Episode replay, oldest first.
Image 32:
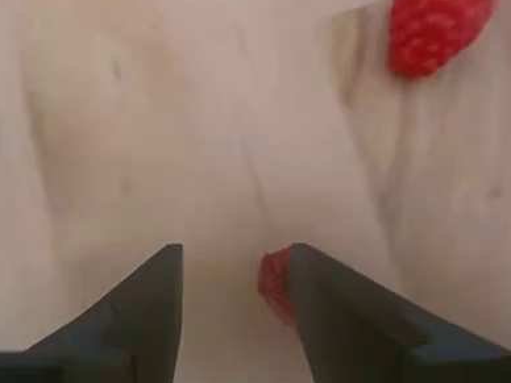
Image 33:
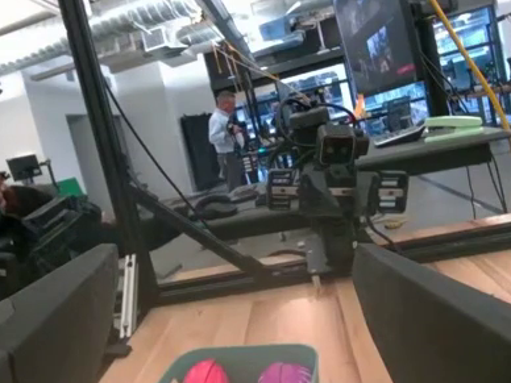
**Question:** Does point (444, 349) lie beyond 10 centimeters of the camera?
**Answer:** No

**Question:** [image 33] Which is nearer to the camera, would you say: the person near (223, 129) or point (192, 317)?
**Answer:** Point (192, 317)

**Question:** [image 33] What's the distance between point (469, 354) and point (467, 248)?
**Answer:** Approx. 73.4 centimeters

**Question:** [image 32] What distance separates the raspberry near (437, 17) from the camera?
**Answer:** Approx. 10.6 centimeters

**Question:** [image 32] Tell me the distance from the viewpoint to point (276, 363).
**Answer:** Approx. 11.7 centimeters

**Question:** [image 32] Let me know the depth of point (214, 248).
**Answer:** Approx. 12.0 centimeters

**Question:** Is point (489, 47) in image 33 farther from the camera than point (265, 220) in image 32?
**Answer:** Yes

